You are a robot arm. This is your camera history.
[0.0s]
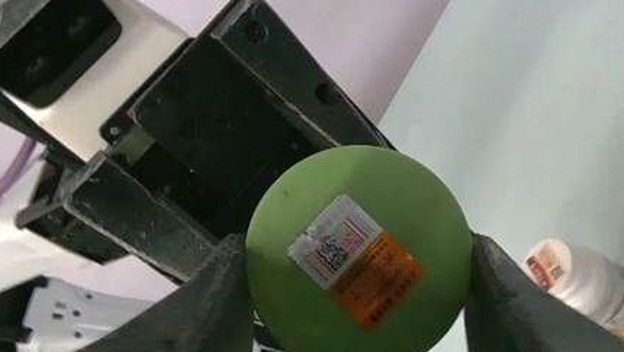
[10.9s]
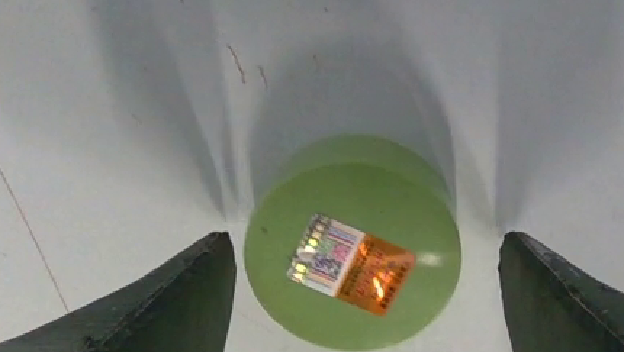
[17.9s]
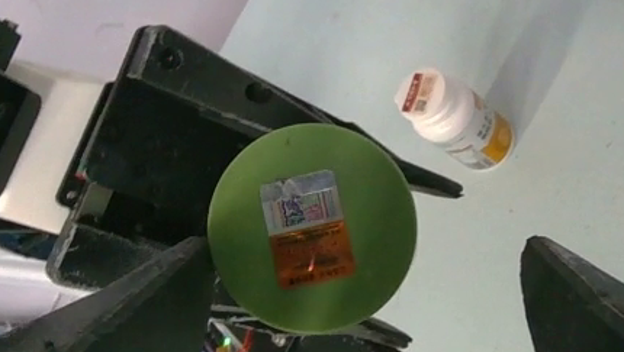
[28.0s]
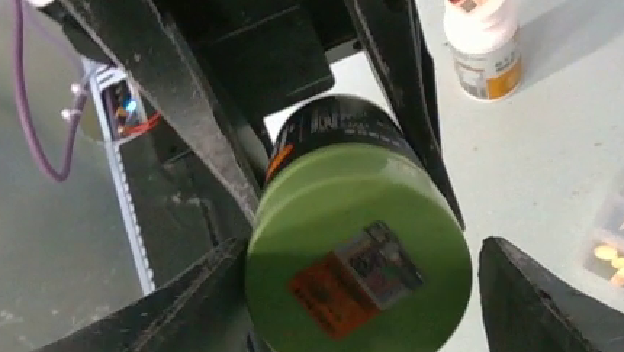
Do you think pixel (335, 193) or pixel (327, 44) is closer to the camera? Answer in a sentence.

Between pixel (335, 193) and pixel (327, 44), the one closer to the camera is pixel (335, 193).

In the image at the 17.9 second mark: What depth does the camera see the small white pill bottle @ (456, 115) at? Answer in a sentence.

From the lens, the small white pill bottle @ (456, 115) is about 0.431 m away.

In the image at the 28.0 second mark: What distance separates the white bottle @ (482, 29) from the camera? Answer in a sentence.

The distance from the camera to the white bottle @ (482, 29) comes out to 0.392 m.

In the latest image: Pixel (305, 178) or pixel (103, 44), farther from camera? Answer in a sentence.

Of pixel (305, 178) and pixel (103, 44), the camera is farther from pixel (103, 44).

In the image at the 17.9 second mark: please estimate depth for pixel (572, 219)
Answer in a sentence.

Relative to the camera, pixel (572, 219) sits at a depth of 0.436 m.

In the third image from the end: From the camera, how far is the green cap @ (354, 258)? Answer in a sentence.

The camera is separated from the green cap @ (354, 258) by 0.139 m.

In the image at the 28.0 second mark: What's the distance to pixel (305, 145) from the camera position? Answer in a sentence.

The camera sees pixel (305, 145) at a depth of 0.155 m.

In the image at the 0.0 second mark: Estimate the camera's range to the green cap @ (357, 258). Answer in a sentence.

By my estimate, the green cap @ (357, 258) is 0.129 m from the camera.

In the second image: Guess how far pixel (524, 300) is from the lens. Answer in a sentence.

The camera sees pixel (524, 300) at a depth of 0.121 m.

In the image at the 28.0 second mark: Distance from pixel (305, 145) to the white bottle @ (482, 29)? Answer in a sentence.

Measured point to point, the white bottle @ (482, 29) and pixel (305, 145) are 0.277 m apart.

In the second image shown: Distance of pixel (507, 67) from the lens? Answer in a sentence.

The camera is separated from pixel (507, 67) by 0.136 m.

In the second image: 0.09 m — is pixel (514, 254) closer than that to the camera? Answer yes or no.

No

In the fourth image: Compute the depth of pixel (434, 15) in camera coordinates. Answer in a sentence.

Relative to the camera, pixel (434, 15) sits at a depth of 0.518 m.

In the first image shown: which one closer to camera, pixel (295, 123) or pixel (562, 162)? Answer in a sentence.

Between pixel (295, 123) and pixel (562, 162), the lens is nearest to pixel (295, 123).

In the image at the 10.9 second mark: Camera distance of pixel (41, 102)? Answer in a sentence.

Looking through the camera, pixel (41, 102) is about 0.153 m away.

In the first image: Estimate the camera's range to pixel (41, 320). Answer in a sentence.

Seen from the camera, pixel (41, 320) lies at a depth of 0.519 m.

